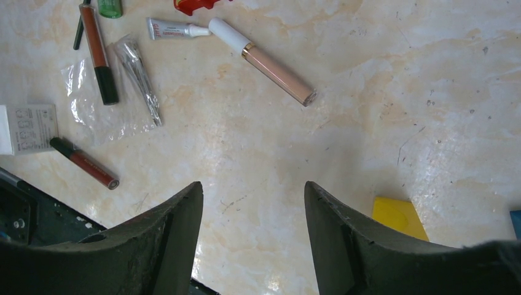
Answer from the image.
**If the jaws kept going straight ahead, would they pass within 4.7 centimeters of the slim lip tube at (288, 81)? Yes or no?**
yes

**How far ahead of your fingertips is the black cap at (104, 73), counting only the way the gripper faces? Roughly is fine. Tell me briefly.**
About 15 centimeters.

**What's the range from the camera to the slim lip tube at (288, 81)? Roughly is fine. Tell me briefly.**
The slim lip tube at (288, 81) sits about 20 centimeters away.

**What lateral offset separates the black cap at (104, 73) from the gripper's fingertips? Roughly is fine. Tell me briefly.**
Best guess: 16 centimeters left.

